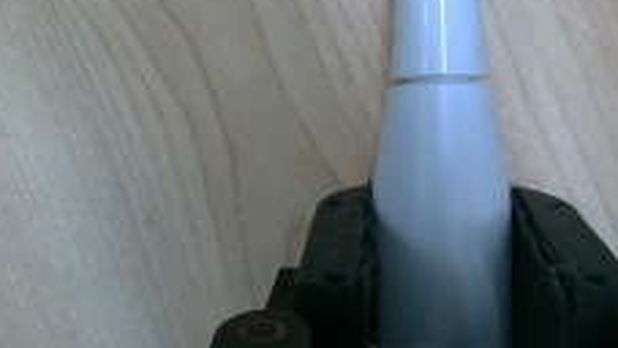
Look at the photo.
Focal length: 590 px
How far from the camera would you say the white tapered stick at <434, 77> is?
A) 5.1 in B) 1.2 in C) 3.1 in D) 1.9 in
C) 3.1 in
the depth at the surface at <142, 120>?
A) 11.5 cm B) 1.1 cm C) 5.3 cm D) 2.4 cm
A) 11.5 cm
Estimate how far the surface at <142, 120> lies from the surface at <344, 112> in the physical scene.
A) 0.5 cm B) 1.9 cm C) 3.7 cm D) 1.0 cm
C) 3.7 cm
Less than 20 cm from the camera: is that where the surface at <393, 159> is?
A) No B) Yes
B) Yes
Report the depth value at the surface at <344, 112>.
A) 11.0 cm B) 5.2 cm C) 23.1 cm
A) 11.0 cm
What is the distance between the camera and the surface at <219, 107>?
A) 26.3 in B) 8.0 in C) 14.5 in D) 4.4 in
D) 4.4 in
